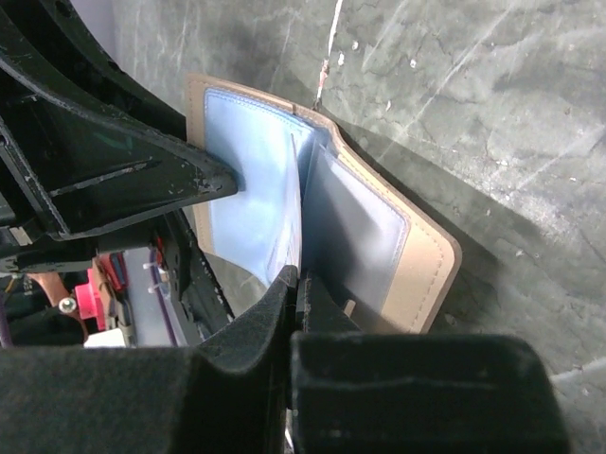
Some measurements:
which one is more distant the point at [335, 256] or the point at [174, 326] The point at [174, 326].
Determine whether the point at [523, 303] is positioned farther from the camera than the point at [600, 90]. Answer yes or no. Yes.
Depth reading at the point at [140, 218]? About 7.8 inches.
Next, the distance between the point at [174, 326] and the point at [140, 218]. About 12.2 inches.
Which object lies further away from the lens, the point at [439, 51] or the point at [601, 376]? The point at [439, 51].
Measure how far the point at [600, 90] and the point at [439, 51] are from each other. About 1.7 inches.
